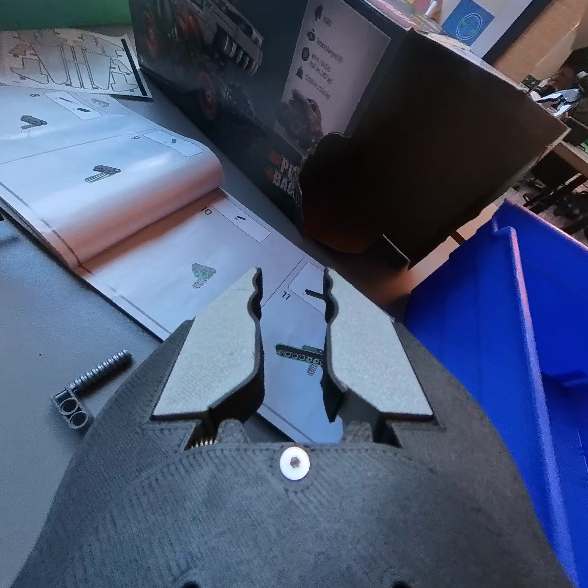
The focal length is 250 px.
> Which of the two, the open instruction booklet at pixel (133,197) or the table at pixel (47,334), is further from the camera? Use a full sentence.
Of the open instruction booklet at pixel (133,197) and the table at pixel (47,334), the one sitting further away is the open instruction booklet.
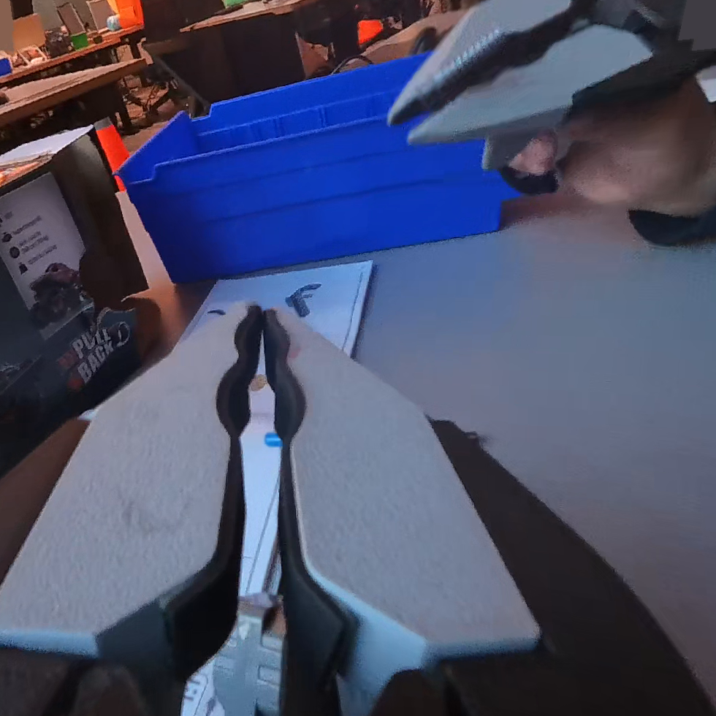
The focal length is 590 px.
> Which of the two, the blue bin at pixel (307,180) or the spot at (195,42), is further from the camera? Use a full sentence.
Of the blue bin at pixel (307,180) and the spot at (195,42), the one sitting further away is the spot at (195,42).
